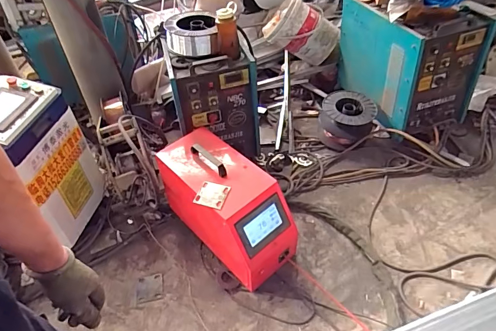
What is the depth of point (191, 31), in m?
1.62
